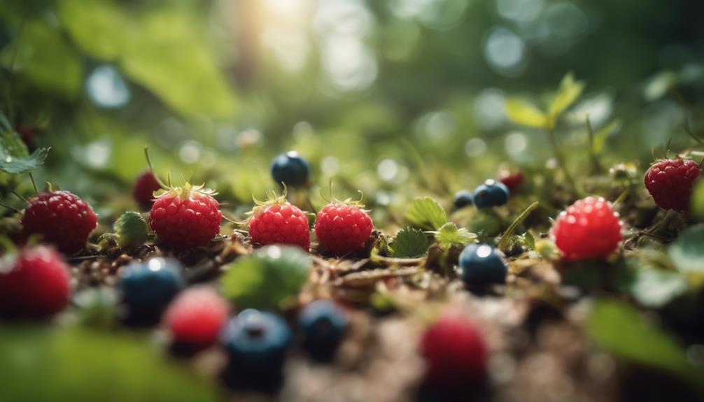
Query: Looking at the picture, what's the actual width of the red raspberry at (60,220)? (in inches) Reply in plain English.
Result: The physical width of the red raspberry at (60,220) comes out to 0.8 inches.
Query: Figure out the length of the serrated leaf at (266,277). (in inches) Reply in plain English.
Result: Lengthwise, the serrated leaf at (266,277) comes in at around 0.8 inches.
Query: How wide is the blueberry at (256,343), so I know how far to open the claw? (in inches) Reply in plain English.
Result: Measured across, the blueberry at (256,343) comes to 0.5 inches.
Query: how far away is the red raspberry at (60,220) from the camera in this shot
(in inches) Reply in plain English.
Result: The red raspberry at (60,220) appears at a camera distance of 6.9 inches.
